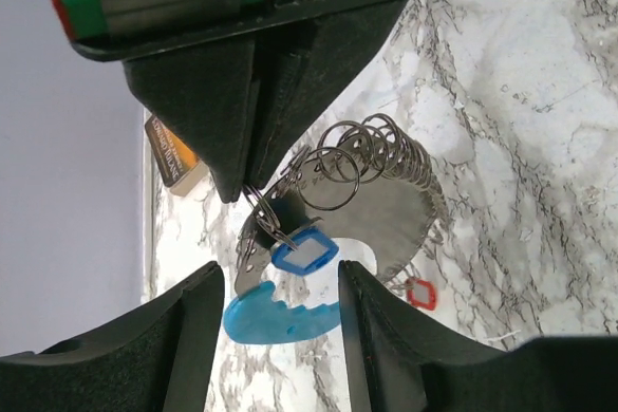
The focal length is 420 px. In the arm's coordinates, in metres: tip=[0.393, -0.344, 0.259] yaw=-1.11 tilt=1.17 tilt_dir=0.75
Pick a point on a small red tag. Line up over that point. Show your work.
Small red tag: pixel (422, 297)
Going straight down, the gripper lands at: (448, 289)
Gap right in the image: about -0.023 m
Gap up in the image: about -0.005 m
Image right, in the arm's axes = (cos(yaw), sin(yaw)) = (cos(-1.11), sin(-1.11)) = (0.445, -0.896)
Image up, in the arm's axes = (-sin(yaw), cos(yaw)) = (0.896, 0.445)
Move = gap right * image right + gap up * image up = -0.023 * (0.445, -0.896) + (-0.005) * (0.896, 0.445) = (-0.015, 0.018) m
New position = tip + move = (0.393, -0.344) + (-0.015, 0.018) = (0.378, -0.326) m
Distance to move = sqrt((-0.015)^2 + 0.018^2) = 0.023 m
Lined up to begin with (within 0.02 m)? 0.023 >= 0.02, so no
